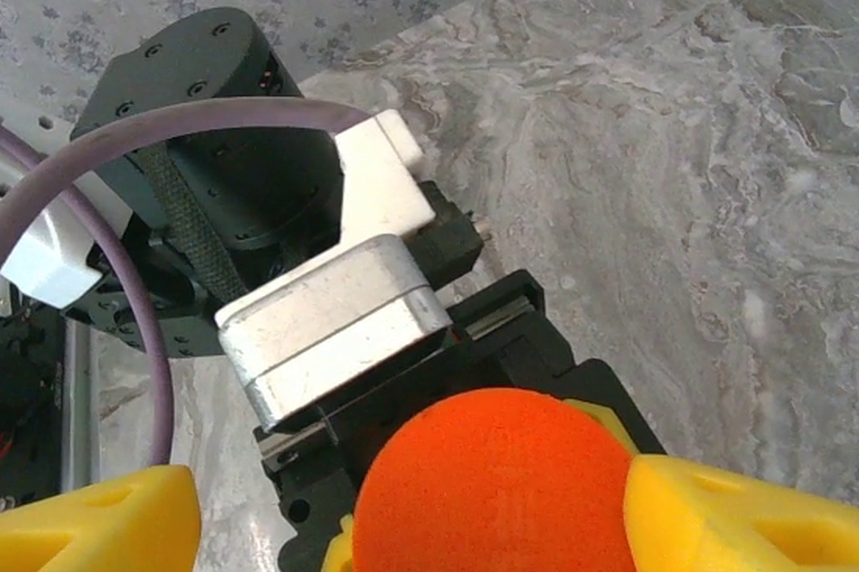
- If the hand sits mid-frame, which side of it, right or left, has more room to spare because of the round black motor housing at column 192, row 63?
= right
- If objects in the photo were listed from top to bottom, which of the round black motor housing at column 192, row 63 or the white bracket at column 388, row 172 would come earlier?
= the round black motor housing
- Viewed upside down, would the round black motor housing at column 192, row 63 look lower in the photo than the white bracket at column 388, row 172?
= yes
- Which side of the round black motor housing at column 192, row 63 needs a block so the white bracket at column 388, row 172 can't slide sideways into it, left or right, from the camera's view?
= right
